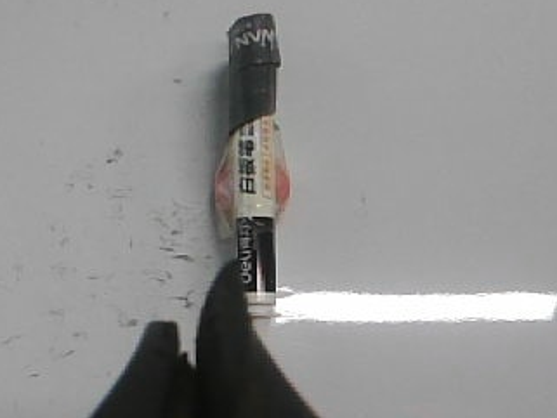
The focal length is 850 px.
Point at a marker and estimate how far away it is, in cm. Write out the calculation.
Location: (254, 181)
Edges: (221, 165), (285, 165)
Size in pixels = 285 - 221 = 64 px
Real size ≈ 2.5 cm
Depth = focal length × real size / size in pixels = 850 × 2.5 / 64 = 33.2 cm
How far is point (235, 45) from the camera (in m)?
0.328
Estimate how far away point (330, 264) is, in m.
0.337
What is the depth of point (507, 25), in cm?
35.4
